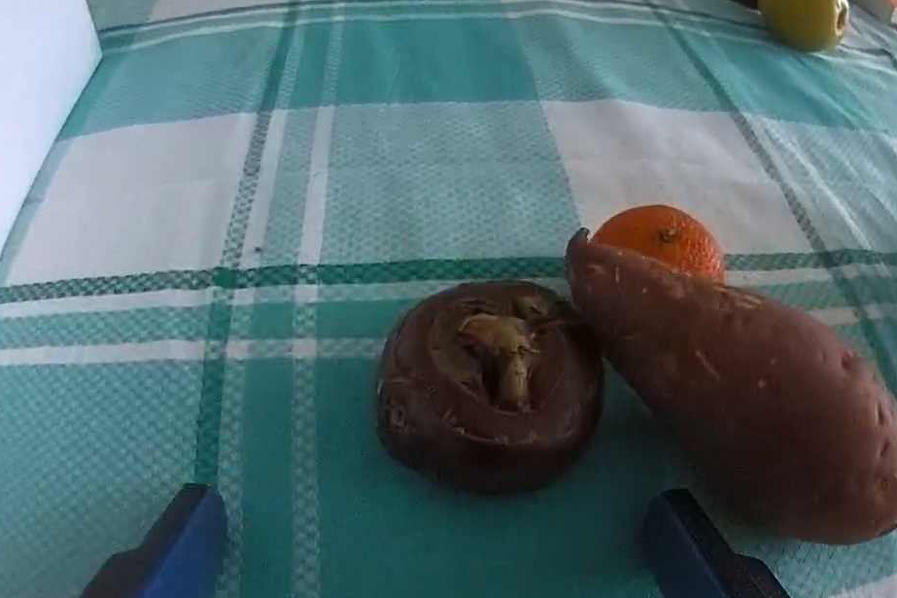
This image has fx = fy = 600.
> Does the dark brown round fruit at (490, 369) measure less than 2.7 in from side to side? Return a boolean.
True
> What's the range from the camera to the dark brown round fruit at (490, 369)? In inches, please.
4.2 in.
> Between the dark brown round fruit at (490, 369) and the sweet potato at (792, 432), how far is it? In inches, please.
The distance is about 2.3 in.
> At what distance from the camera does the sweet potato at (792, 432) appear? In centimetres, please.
It's 9.5 cm away.
